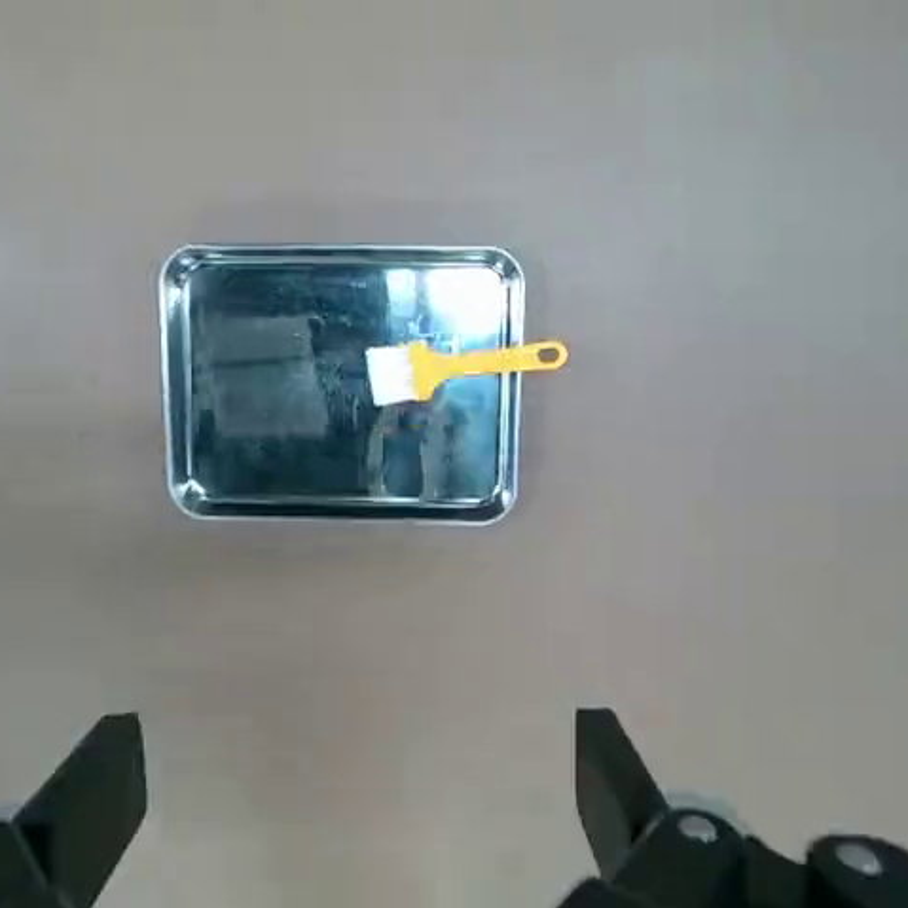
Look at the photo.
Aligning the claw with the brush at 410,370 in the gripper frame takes 1.0 cm to the right and 7.4 cm up.
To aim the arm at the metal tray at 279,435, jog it 9.2 cm to the left and 2.4 cm up.
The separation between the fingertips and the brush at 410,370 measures 42.0 cm.
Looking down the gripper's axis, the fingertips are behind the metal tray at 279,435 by 42.3 cm.
